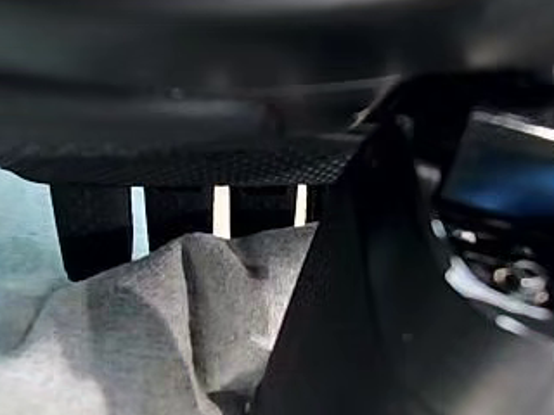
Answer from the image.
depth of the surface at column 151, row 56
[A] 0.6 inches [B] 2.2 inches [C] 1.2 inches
B
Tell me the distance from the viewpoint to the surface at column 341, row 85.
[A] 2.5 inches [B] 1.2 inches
A
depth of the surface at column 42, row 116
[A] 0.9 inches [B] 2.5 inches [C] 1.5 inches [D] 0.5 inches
B
